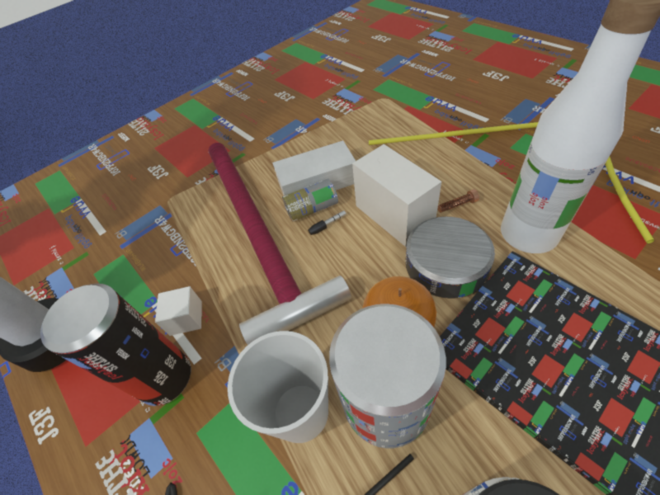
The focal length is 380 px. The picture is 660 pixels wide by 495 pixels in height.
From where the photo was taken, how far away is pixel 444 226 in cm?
39.1

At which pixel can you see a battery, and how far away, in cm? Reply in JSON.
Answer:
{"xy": [310, 200], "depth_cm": 44.7}

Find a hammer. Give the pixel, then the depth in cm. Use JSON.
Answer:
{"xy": [273, 264], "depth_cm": 39.9}

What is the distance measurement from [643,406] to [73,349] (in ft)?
1.365

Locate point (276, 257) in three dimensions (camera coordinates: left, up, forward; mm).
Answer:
(57, -11, 406)

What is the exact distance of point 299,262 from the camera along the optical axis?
428 millimetres

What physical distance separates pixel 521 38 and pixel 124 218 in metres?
0.722

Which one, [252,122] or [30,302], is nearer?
[30,302]

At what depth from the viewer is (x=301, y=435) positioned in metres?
0.273

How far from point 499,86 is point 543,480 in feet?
1.769

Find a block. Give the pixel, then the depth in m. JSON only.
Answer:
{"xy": [394, 191], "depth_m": 0.383}

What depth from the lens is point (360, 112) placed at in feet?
1.940

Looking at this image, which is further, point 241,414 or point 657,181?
point 657,181

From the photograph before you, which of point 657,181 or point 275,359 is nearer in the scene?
point 275,359

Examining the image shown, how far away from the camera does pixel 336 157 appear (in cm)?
47.9

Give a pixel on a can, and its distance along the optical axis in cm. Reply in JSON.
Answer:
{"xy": [449, 256], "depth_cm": 36.7}

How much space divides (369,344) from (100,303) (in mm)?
187

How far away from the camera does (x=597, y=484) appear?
27.0cm

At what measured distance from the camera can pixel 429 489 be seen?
0.934ft

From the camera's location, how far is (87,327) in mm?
251

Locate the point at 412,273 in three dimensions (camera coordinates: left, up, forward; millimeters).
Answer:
(-83, -26, 383)
